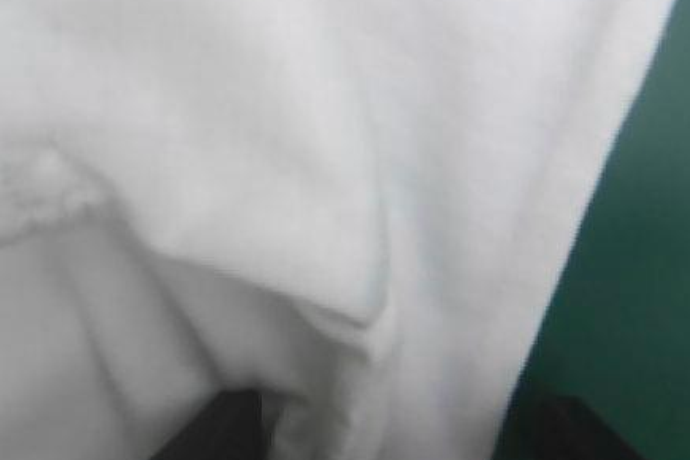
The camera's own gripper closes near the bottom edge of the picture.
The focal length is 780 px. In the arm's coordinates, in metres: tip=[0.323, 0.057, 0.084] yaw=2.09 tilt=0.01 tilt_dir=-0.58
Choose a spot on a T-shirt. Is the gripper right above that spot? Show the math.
T-shirt: pixel (281, 138)
Going straight down, the gripper lands at: (398, 442)
Gap right in the picture ≈ -0.017 m
Gap up in the picture ≈ 0.049 m
Picture right, in the arm's axes = (cos(yaw), sin(yaw)) = (cos(2.09), sin(2.09)) = (-0.496, 0.868)
Picture up, in the arm's axes = (-sin(yaw), cos(yaw)) = (-0.868, -0.496)
Move = gap right × picture right + gap up × picture up = -0.017 × (-0.496, 0.868) + 0.049 × (-0.868, -0.496) = (-0.034, -0.039) m
New position = tip + move = (0.323, 0.057) + (-0.034, -0.039) = (0.289, 0.018) m
Distance to move = √((-0.034)² + (-0.039)²) = 0.052 m
Lined up (within 0.02 m)? 0.052 ≥ 0.02, so no
